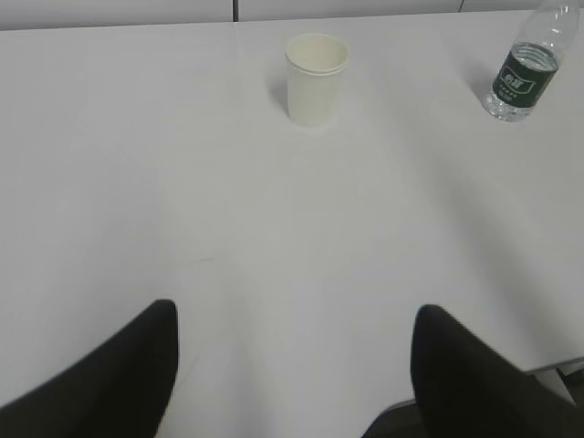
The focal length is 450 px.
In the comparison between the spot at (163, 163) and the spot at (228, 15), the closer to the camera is the spot at (163, 163).
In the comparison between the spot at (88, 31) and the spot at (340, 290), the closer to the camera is the spot at (340, 290).
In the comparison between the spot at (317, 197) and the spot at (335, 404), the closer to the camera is the spot at (335, 404).
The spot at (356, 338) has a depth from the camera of 37.2 centimetres.
